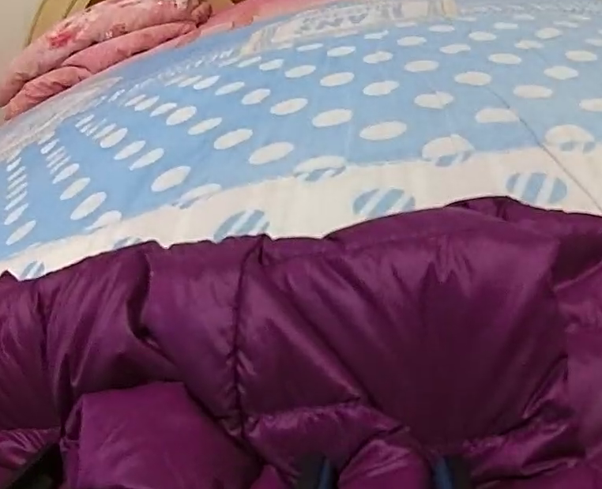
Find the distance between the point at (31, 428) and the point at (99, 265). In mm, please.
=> Approximately 62 millimetres.
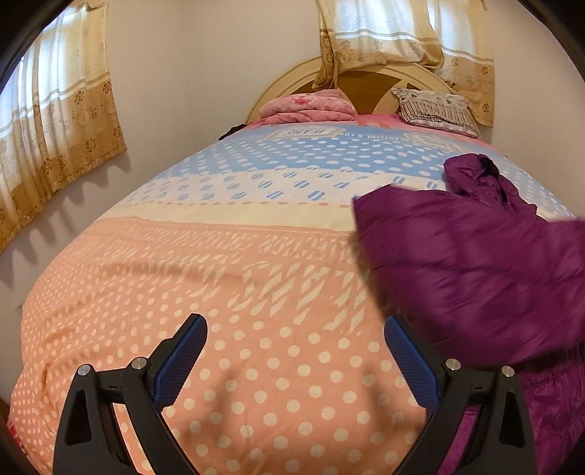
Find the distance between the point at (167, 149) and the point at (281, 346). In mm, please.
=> Approximately 1800 millimetres.
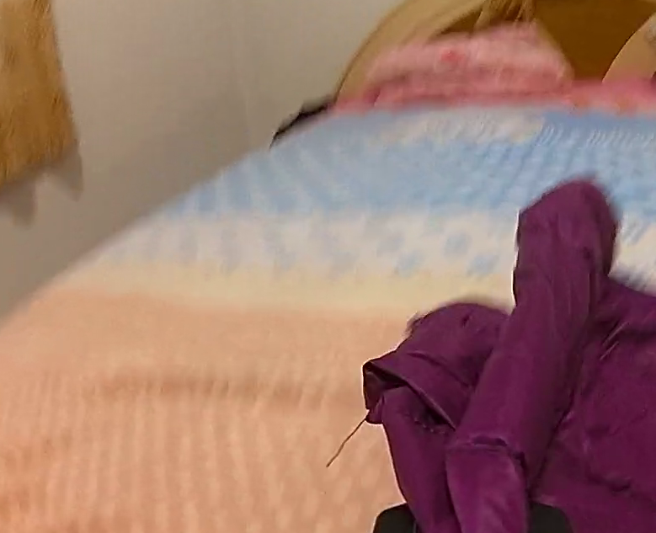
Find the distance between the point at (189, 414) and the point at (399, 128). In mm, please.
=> Approximately 854 millimetres.
